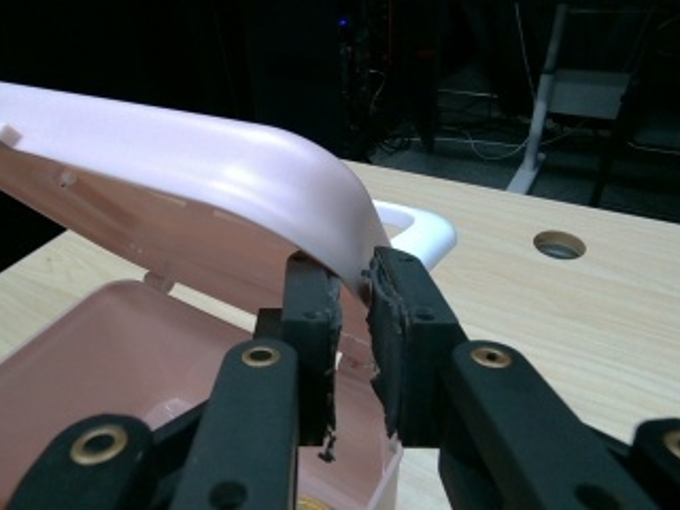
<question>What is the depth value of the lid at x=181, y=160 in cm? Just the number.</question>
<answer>8.7</answer>
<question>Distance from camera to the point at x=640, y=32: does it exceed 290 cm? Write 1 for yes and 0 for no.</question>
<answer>0</answer>
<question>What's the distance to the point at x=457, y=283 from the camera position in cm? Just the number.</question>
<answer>45.8</answer>
